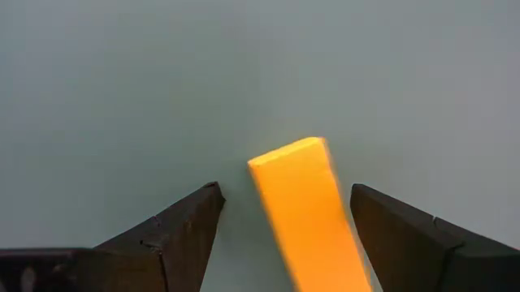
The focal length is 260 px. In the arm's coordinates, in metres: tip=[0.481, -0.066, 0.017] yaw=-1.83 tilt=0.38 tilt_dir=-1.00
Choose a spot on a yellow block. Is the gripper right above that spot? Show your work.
Yellow block: pixel (291, 171)
Going straight down, the gripper lands at: (286, 194)
Error right in the image ≈ -0.003 m
Error up in the image ≈ 0.012 m
Image right, in the arm's axes = (cos(yaw), sin(yaw)) = (cos(-1.83), sin(-1.83)) = (-0.256, -0.967)
Image up, in the arm's axes = (-sin(yaw), cos(yaw)) = (0.967, -0.256)
Move = error right × image right + error up × image up = -0.003 × (-0.256, -0.967) + 0.012 × (0.967, -0.256) = (0.012, 0.000) m
New position = tip + move = (0.481, -0.066) + (0.012, 0.000) = (0.493, -0.066) m
Length of the move = √(0.012² + 0.000²) = 0.012 m
Lined up (within 0.02 m)? 0.012 < 0.02, so yes
